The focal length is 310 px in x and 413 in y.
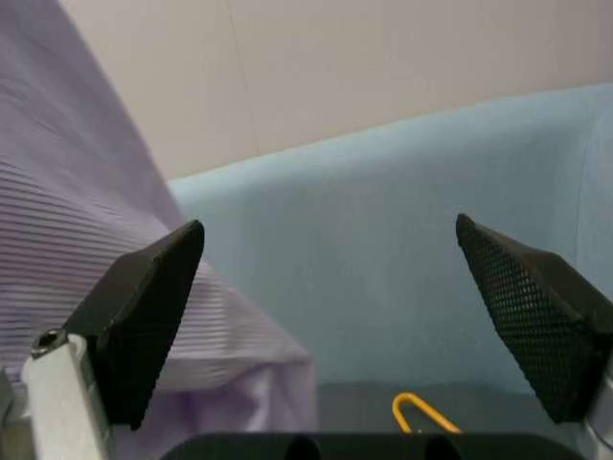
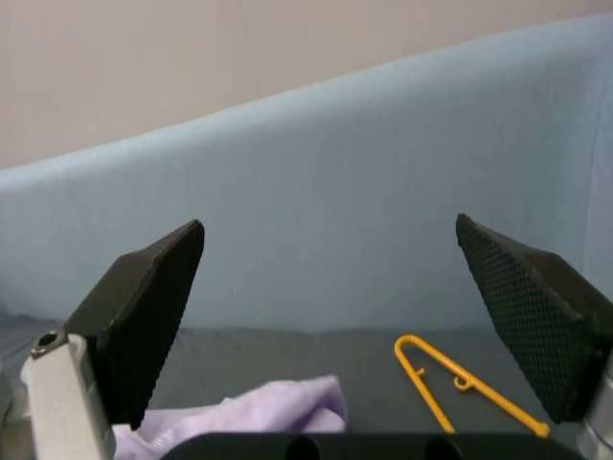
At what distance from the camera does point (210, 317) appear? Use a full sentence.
From where the picture was taken, point (210, 317) is about 77.4 cm away.

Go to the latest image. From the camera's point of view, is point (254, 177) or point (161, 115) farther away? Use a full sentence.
Of the two, point (161, 115) and point (254, 177), the farther is point (161, 115).

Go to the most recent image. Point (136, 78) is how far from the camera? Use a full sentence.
Seen from the camera, point (136, 78) lies at a depth of 71.0 cm.

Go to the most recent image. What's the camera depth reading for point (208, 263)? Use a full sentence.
Seen from the camera, point (208, 263) lies at a depth of 73.1 cm.

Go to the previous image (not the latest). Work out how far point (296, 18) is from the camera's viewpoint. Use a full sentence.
Looking through the camera, point (296, 18) is about 56.1 cm away.

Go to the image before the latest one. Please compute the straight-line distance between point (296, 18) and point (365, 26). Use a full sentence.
distance from point (296, 18) to point (365, 26) is roughly 12.7 cm

